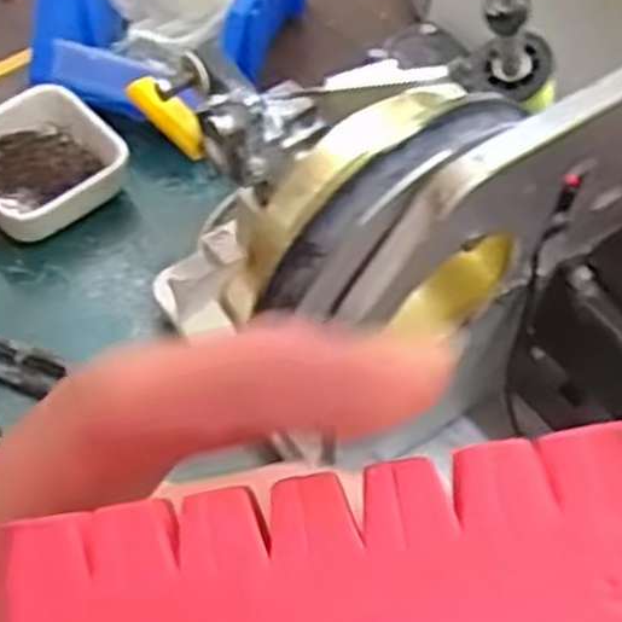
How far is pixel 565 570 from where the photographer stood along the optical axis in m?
0.108

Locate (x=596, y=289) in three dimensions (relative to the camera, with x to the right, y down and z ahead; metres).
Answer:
(0.106, -0.007, 0.374)

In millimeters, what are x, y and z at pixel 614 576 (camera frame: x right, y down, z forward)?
(34, 30, 108)

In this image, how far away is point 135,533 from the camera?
0.114 m

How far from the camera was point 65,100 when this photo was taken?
54.1 centimetres

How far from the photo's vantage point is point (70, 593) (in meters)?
0.114

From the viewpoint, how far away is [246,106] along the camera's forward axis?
15.22 inches

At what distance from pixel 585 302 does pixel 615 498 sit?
0.274 m

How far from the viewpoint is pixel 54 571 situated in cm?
11.5

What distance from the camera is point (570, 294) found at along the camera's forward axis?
1.225ft

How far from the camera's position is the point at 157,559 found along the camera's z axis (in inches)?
4.45

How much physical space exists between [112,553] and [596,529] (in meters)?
0.057

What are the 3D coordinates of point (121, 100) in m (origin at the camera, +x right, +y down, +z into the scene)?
(-0.108, -0.118, 0.538)

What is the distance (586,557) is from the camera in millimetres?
109
